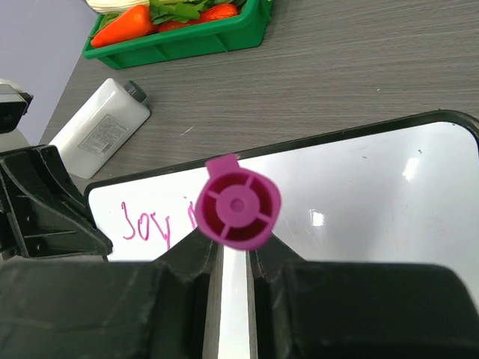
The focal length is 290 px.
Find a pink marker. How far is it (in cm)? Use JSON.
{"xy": [238, 205], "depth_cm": 6.5}
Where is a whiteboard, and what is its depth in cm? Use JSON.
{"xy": [391, 196], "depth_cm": 15.4}
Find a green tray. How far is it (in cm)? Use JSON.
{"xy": [242, 31], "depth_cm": 38.6}
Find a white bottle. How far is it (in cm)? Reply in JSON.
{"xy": [115, 111], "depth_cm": 44.0}
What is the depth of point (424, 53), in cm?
29.6
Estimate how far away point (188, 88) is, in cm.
45.7
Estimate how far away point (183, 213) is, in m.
0.221
